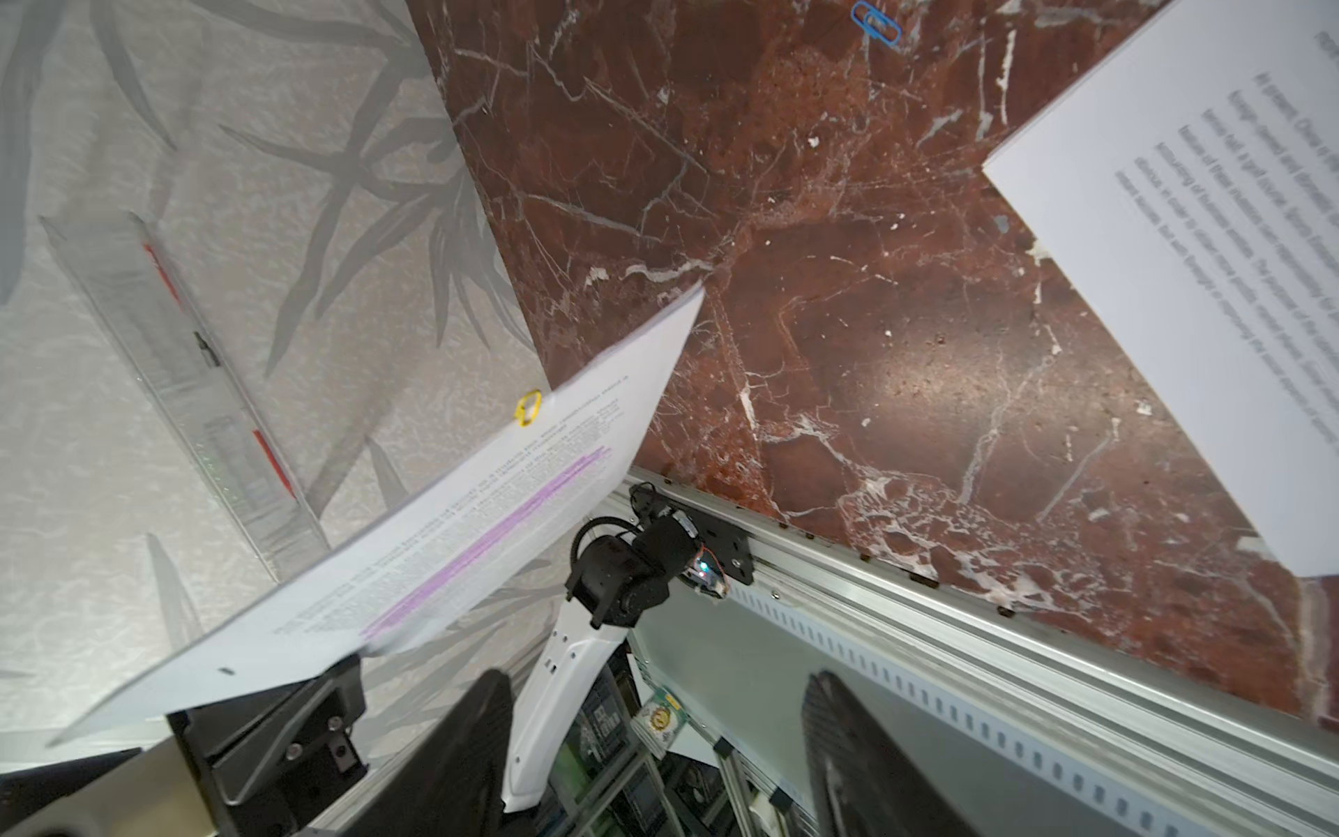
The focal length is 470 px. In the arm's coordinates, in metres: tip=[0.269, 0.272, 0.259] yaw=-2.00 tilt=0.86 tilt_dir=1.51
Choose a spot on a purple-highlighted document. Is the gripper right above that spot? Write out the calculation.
Purple-highlighted document: pixel (464, 536)
Spot straight below the gripper: (1052, 277)
Error right in the image ~ -0.098 m
Error up in the image ~ -0.047 m
Image right, in the arm's axes = (cos(yaw), sin(yaw)) = (cos(-2.00), sin(-2.00)) = (-0.416, -0.909)
Image up, in the arm's axes = (-sin(yaw), cos(yaw)) = (0.909, -0.416)
Move = error right * image right + error up * image up = -0.098 * (-0.416, -0.909) + (-0.047) * (0.909, -0.416) = (-0.002, 0.109) m
Target = tip + move = (0.269, 0.272) + (-0.002, 0.109) = (0.267, 0.381) m
Length of the move = sqrt((-0.002)**2 + 0.109**2) = 0.109 m
Lined up (within 0.02 m)? 0.109 >= 0.02, so no
